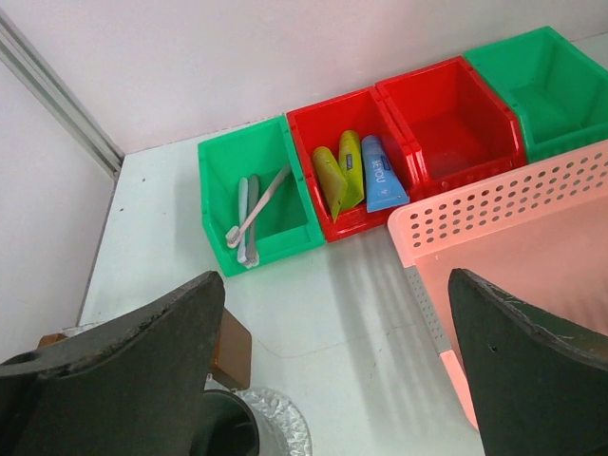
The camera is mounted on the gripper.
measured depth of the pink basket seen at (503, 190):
39.3 cm
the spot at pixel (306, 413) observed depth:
38.4 cm
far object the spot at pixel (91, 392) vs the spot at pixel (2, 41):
The spot at pixel (2, 41)
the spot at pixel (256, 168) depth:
58.3 cm
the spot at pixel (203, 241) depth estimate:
55.3 cm
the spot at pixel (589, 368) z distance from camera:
6.1 cm
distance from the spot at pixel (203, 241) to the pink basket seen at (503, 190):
37.2 cm
